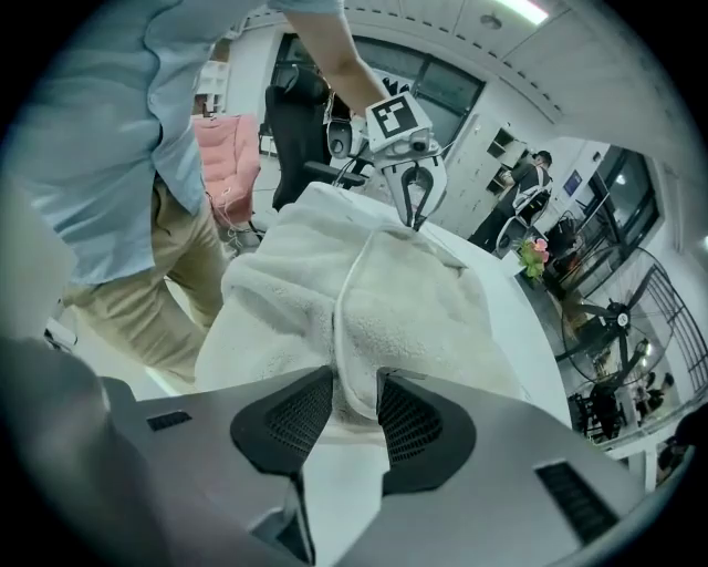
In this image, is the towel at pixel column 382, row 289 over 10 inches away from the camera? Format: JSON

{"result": false}

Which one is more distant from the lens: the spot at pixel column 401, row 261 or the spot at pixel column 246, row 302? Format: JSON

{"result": "spot at pixel column 401, row 261"}

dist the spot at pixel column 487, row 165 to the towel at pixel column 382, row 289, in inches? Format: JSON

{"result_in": 108.9}

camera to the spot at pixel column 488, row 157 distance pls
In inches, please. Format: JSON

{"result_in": 59.9}

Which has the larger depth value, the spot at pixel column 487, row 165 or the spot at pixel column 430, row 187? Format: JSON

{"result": "spot at pixel column 487, row 165"}

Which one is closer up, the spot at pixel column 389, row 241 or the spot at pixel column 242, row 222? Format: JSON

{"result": "spot at pixel column 389, row 241"}

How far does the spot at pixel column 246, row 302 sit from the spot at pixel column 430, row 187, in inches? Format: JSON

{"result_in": 10.9}

